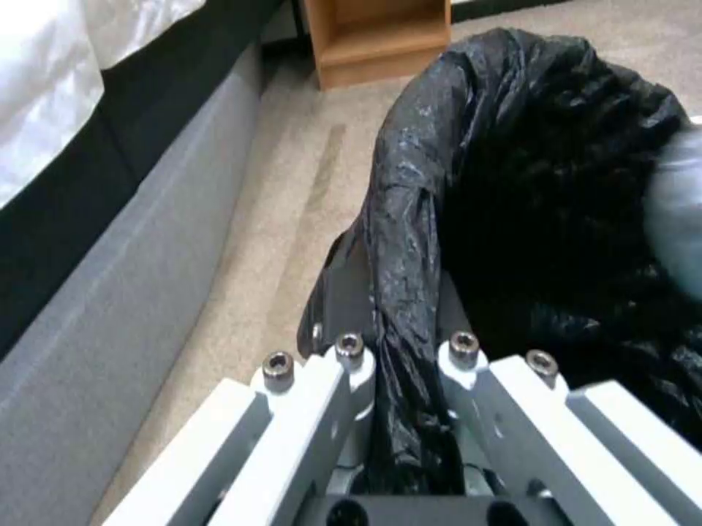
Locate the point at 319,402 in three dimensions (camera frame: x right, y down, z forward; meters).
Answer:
(-0.007, 0.023, 0.079)

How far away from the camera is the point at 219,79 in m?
0.766

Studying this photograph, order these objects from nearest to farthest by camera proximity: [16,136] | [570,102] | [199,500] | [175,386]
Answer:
[199,500], [570,102], [16,136], [175,386]

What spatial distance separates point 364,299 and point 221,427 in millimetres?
48

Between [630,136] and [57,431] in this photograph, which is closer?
[630,136]

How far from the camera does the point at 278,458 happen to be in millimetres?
68

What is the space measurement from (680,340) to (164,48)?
26.92 inches

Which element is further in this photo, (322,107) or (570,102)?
(322,107)

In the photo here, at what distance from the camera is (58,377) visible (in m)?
0.387

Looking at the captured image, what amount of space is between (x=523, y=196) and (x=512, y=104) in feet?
0.147

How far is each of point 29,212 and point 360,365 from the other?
455mm

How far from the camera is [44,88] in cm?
34.2

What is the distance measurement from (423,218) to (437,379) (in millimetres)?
39

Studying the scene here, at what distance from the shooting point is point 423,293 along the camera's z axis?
10.0cm

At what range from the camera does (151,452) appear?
48.1 centimetres

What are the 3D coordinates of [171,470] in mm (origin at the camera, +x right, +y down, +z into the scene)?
(-34, 30, 68)

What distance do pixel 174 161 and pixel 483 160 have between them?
22.54 inches

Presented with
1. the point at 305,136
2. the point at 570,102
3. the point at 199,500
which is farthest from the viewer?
the point at 305,136

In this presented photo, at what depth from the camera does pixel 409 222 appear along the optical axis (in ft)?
0.362

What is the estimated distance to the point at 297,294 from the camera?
2.014 feet

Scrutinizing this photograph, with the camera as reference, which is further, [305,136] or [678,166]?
[305,136]

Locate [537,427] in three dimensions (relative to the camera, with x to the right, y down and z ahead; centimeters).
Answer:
(3.5, 2.3, 6.8)

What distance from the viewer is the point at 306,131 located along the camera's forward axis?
38.47 inches
